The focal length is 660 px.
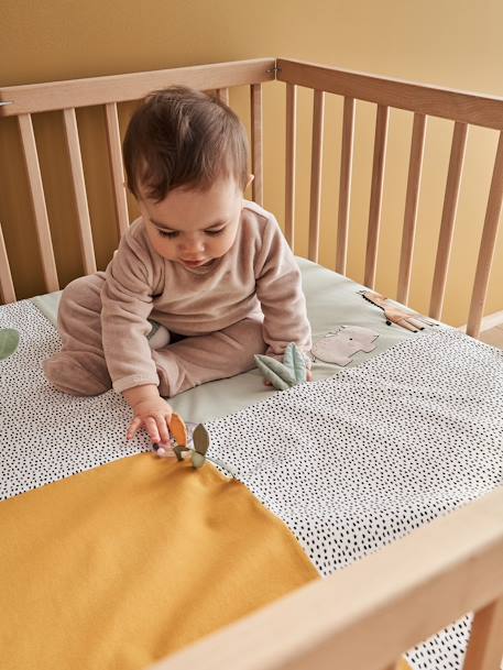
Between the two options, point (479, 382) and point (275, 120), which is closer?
point (479, 382)

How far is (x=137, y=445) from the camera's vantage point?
94 centimetres

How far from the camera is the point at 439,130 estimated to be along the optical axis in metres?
2.04

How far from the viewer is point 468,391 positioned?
104cm

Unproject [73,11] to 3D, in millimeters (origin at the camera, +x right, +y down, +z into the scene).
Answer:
(-367, -667, 1351)

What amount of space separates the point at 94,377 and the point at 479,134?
1.61 metres

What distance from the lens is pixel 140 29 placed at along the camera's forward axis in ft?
4.74

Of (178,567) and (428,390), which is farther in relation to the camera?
(428,390)

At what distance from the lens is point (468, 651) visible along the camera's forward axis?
39cm

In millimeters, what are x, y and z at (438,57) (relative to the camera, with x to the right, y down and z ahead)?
(548, -812, 1920)

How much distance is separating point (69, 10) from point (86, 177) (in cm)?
35

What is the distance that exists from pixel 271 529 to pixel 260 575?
7 centimetres

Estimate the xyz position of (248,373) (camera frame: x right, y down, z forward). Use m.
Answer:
(-0.01, 0.07, 1.14)

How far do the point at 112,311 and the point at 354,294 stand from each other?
1.81 ft

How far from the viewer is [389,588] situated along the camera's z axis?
1.02 feet

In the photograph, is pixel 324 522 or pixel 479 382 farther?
pixel 479 382

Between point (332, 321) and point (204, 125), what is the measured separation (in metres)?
0.53

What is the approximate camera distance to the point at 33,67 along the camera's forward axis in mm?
1356

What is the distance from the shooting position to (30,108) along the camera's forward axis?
1300mm

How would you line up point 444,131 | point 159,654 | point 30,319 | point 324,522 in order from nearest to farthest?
point 159,654
point 324,522
point 30,319
point 444,131

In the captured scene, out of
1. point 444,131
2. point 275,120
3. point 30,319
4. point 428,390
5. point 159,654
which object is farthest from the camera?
point 444,131

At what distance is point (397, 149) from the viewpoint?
1965mm

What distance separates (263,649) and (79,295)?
909 mm
